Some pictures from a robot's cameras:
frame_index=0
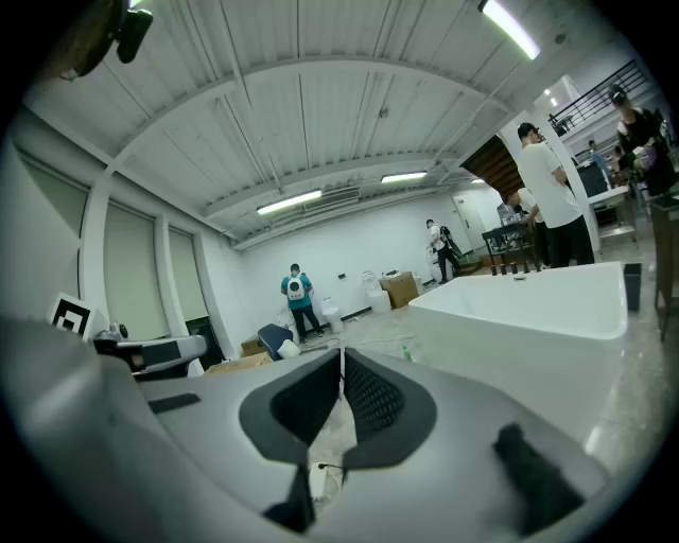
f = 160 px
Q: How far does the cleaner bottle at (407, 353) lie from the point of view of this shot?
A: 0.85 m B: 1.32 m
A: B
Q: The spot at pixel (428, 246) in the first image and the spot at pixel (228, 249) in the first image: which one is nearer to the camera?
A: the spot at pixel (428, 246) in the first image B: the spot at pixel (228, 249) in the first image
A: B
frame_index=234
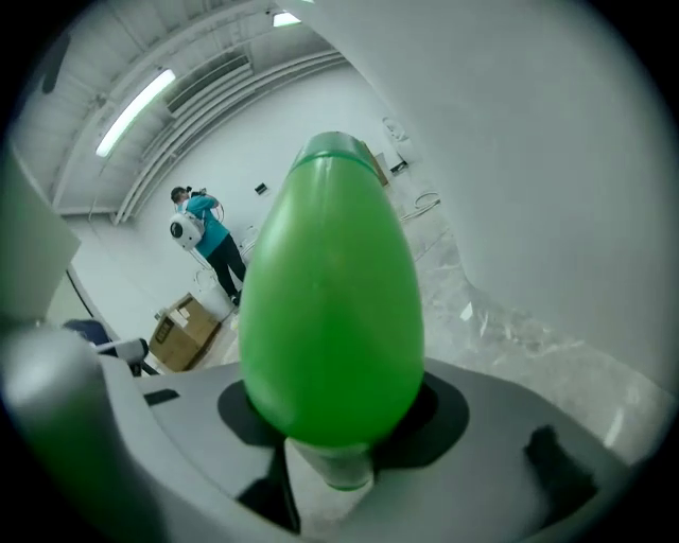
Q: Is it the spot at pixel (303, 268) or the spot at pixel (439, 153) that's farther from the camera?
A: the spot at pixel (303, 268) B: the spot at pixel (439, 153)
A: B
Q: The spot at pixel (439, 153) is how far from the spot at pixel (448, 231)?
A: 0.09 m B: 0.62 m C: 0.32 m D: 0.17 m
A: C
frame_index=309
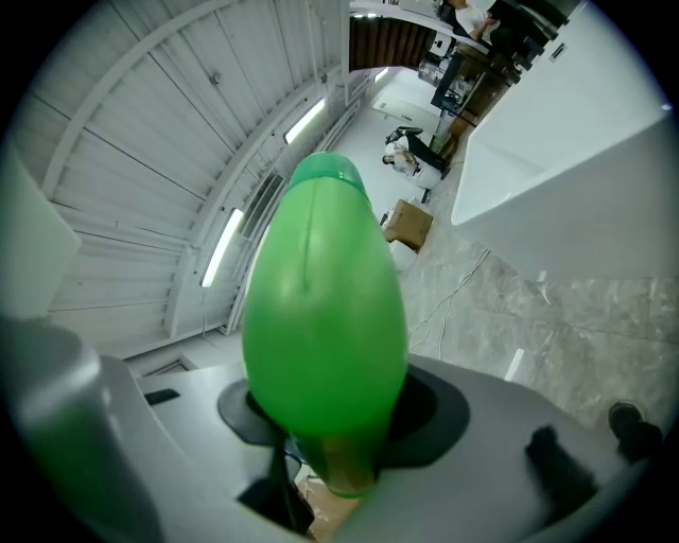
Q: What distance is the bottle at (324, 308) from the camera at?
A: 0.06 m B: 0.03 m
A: A
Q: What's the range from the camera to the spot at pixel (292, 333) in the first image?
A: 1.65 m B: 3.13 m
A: A
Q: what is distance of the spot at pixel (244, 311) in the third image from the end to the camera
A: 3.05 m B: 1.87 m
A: A
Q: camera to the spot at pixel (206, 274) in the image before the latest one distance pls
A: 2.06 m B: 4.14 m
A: A
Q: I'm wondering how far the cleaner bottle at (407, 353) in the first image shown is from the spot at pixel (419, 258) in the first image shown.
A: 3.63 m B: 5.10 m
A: A
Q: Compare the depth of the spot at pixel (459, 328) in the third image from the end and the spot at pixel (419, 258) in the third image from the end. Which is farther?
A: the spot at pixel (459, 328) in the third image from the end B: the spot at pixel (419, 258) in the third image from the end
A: B
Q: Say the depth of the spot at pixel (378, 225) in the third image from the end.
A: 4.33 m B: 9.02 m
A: A
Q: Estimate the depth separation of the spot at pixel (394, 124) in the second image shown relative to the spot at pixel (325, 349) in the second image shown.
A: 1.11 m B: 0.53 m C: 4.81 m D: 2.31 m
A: D
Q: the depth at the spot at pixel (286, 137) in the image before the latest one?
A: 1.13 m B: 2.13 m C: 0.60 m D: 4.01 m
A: B
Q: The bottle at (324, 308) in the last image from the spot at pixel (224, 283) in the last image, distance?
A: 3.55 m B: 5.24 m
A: A
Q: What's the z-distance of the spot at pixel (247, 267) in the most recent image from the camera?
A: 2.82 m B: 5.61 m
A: A
